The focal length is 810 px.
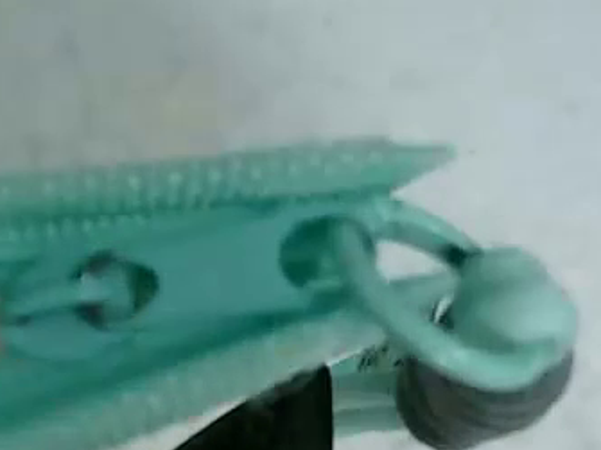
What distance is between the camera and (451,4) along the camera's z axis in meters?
0.310

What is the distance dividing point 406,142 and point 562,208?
0.063 meters

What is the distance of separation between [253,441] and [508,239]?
19.3 centimetres

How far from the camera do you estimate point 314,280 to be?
0.118m

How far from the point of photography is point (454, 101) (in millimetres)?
301

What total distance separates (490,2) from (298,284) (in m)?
0.228

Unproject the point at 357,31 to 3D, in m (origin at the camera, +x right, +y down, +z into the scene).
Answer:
(0.022, -0.072, 0.305)

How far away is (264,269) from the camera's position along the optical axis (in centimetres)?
11.6

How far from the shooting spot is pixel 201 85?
0.295 m

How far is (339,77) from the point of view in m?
0.300

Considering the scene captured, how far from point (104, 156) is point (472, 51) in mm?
140

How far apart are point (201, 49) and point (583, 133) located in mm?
145

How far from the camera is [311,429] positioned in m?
0.126

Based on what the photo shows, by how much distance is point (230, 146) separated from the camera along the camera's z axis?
0.952 ft

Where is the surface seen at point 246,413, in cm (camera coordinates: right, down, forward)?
(-0.8, 2.8, 12.2)

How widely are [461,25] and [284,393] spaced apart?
8.64 inches

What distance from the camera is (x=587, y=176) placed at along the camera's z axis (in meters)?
0.297

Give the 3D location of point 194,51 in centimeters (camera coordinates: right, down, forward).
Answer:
(-3.7, -6.2, 29.8)
